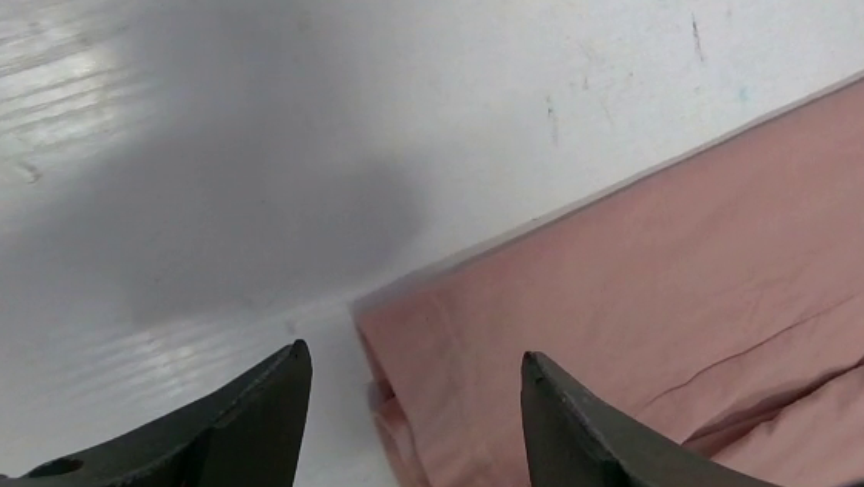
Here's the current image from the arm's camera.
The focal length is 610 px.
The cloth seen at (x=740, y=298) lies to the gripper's right.
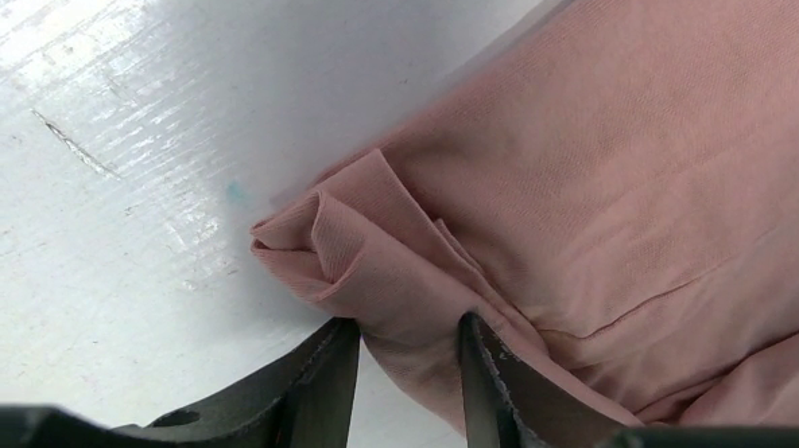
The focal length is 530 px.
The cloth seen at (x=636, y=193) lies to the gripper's right.
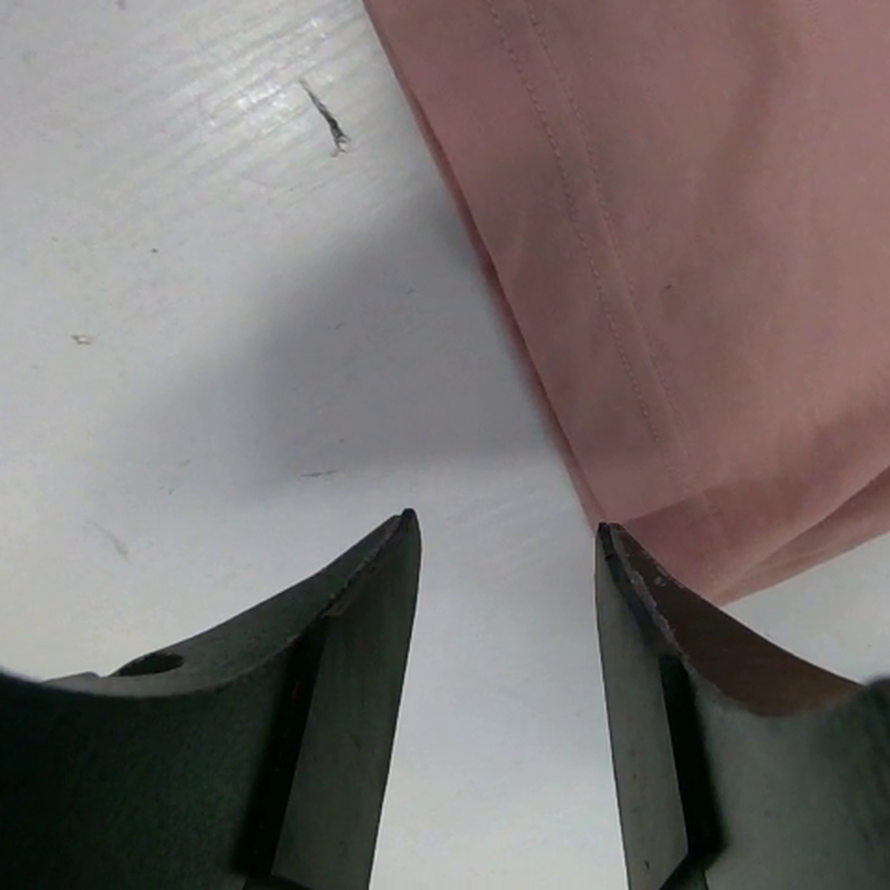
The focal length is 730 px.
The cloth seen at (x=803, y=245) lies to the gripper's right.
